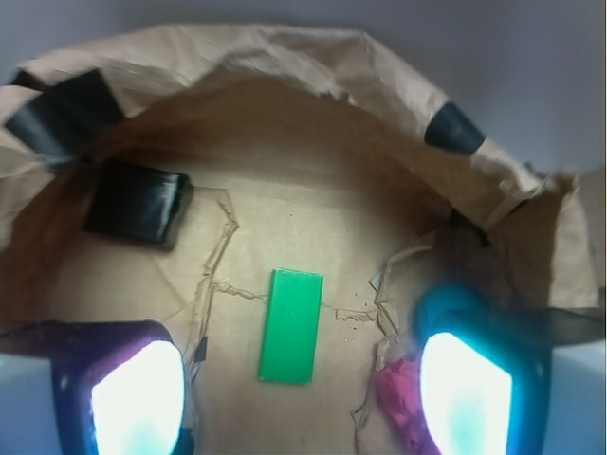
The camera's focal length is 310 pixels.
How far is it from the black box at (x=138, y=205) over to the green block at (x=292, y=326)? 4.4 in.
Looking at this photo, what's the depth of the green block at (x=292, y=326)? 6.9 in.
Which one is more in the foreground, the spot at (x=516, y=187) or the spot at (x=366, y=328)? The spot at (x=516, y=187).
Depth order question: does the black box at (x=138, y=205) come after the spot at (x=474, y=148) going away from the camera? Yes.
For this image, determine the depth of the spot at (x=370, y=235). 7.8 in.
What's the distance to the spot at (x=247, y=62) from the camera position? 4.8 in.
